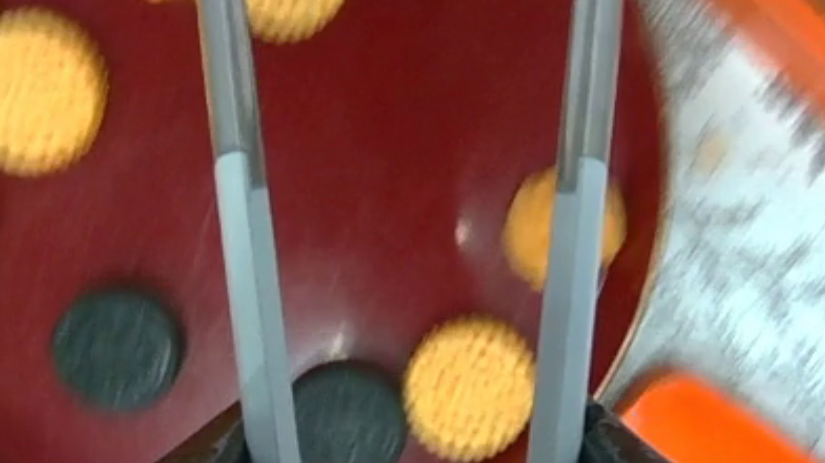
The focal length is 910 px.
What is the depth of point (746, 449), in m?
0.347
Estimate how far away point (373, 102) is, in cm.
32.1
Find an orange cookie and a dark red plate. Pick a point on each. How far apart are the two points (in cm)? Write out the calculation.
Orange cookie: pixel (470, 371), depth ≈ 32.6 cm
Dark red plate: pixel (415, 97), depth ≈ 32.2 cm
Gap across the image ≈ 9.9 cm
Depth gap = 32.6 − 32.2 = 0.4 cm
Total distance = √(gap across the image² + depth gap²) = √(9.9² + 0.4²) = 9.9 cm
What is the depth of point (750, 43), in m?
0.319
